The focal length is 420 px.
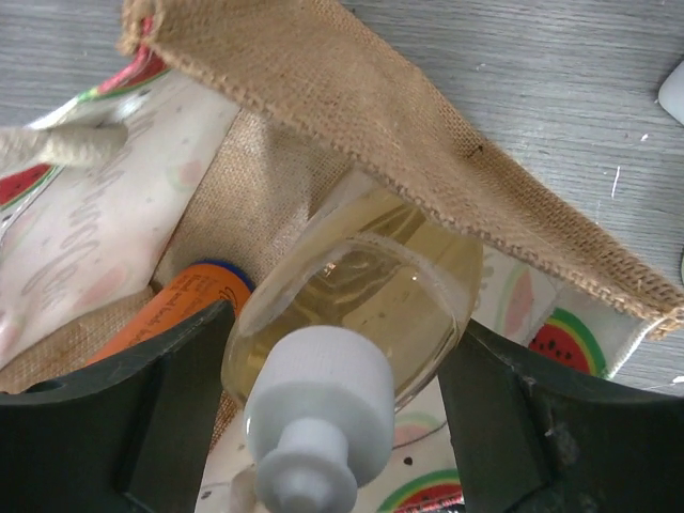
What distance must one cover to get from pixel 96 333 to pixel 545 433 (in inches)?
9.36

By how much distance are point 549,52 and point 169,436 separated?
231mm

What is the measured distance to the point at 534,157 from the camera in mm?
226

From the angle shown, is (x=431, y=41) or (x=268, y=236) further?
(x=268, y=236)

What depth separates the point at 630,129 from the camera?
0.215 m

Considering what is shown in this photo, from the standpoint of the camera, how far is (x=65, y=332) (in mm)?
221

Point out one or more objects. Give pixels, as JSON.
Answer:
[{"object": "clear bottle", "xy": [347, 289]}]

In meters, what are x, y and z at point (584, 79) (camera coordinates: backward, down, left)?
(-0.209, -0.091, -0.125)

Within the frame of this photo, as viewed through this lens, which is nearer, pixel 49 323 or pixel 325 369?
pixel 325 369

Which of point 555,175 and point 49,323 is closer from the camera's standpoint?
point 49,323

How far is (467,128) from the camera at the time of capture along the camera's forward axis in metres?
0.213

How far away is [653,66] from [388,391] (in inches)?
8.75

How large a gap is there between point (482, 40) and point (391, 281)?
16.3 cm

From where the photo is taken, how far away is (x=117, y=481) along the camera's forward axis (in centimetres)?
7.5

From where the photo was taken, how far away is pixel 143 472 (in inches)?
3.32

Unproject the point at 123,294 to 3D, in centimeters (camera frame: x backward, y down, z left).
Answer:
(-24.8, 2.0, 12.7)

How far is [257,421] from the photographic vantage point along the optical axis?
0.081 meters

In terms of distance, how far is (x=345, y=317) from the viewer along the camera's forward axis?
103mm
